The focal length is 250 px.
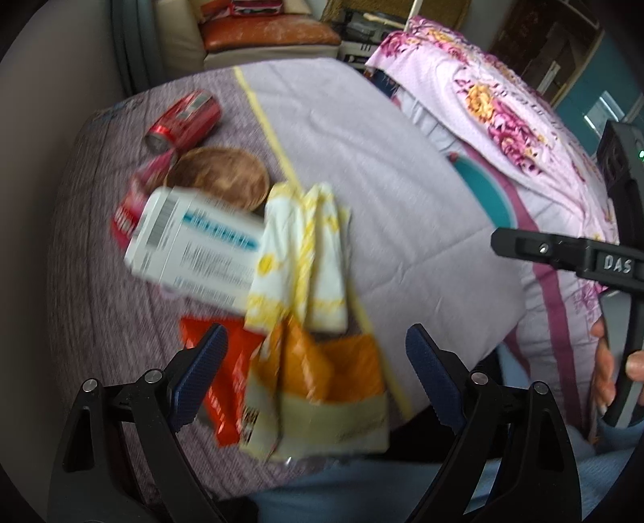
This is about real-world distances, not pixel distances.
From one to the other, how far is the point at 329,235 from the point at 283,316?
0.256ft

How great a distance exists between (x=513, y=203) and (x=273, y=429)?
65.3 centimetres

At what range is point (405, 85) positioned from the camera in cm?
59.4

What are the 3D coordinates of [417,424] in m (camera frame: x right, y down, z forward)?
(0.096, 0.152, 0.180)

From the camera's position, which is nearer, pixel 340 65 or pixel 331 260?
pixel 331 260

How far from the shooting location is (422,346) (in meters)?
0.093

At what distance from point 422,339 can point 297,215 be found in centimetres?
13.3

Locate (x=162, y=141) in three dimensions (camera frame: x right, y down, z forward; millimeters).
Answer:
(-167, -131, 209)

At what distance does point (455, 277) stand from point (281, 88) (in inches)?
15.27

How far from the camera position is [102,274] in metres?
0.184

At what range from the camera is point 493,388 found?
5.9 cm

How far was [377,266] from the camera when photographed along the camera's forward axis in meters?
0.234

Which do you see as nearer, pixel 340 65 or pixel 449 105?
pixel 340 65

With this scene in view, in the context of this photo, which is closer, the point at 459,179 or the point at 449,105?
the point at 459,179

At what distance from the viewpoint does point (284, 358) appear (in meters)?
0.134

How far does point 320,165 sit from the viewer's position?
27.6 centimetres

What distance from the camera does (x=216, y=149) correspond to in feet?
0.756

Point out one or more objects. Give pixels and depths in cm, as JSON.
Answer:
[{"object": "brown bowl", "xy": [219, 177], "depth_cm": 24.3}, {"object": "yellow-and-white wrapper", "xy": [306, 258], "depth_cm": 17.7}, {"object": "orange bag", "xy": [322, 382], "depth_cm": 12.3}, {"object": "grey quilt", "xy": [382, 169], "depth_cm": 29.1}, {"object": "white carton", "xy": [193, 246], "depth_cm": 14.8}, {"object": "red can", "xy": [185, 121], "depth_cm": 21.7}]
